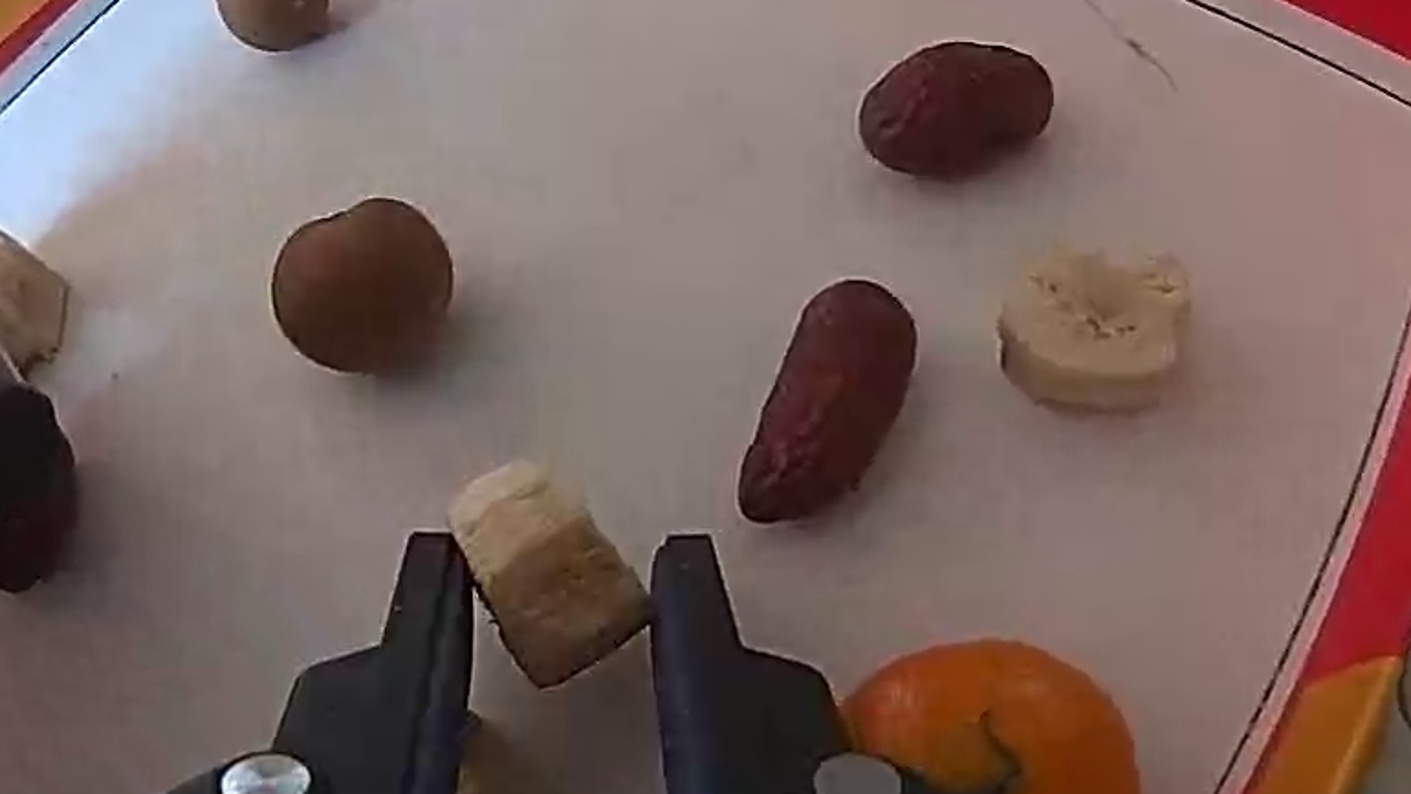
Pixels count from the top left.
Question: Taking the orange at pixel (1012, 719) as the fixed target, in which direction, right or left, must the round brown fruit at pixel (361, 281) travel within the frame?
Answer: right

Question: In the camera's frame, what displacement brings the orange at pixel (1012, 719) to where the smaller beige chunk at pixel (565, 595) is? Give left/right, up/down and forward/back. [cm] Use signs: + is right and up and forward.
Answer: (-4, 1, 2)

Question: Versus the round brown fruit at pixel (361, 281), is the orange at pixel (1012, 719) closer or farther in camera depth?
Answer: closer

Question: Up or down in the image: which way must the round brown fruit at pixel (361, 281) move to reach the smaller beige chunk?
Answer: down

Question: width of the round brown fruit at pixel (361, 281) less than 1 centimeter? Answer yes or no.
Answer: No.

Question: Please say whether the smaller beige chunk is narrow enough for gripper fingers that open to 2.7 centimeters. Answer yes or no.
Answer: Yes.

